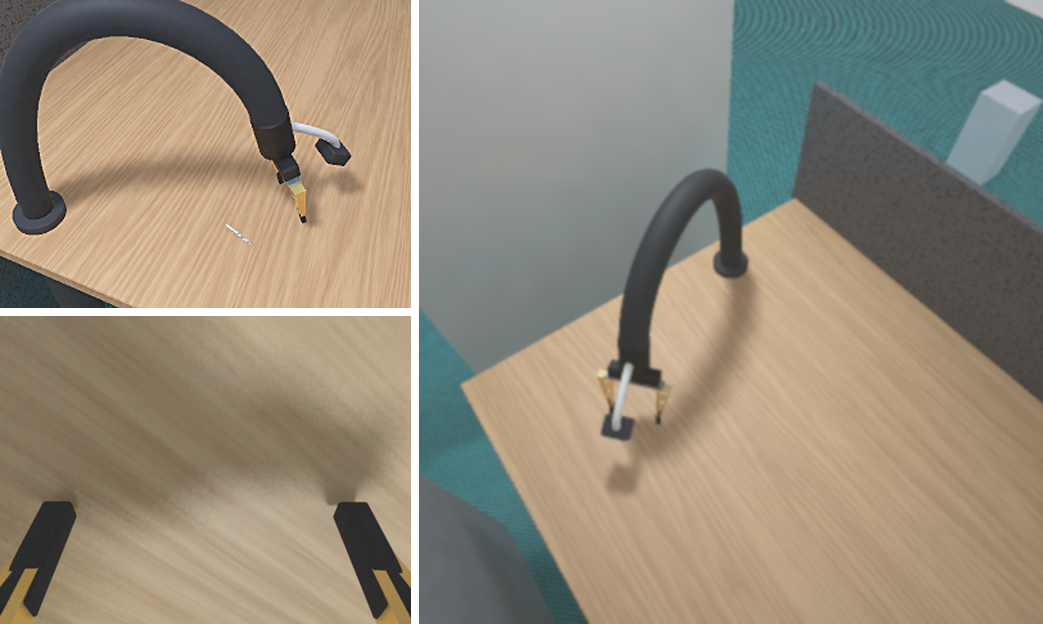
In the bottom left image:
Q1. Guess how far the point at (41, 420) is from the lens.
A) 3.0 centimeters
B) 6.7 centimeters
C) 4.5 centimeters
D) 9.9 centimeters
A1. D

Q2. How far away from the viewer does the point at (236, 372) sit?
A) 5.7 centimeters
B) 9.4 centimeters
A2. B

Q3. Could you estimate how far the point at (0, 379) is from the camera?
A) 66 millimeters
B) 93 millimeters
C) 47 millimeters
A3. B

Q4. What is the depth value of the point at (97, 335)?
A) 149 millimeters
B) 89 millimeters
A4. B

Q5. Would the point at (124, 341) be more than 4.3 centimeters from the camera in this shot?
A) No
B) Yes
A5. B

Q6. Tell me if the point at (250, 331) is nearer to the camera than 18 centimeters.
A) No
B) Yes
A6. B

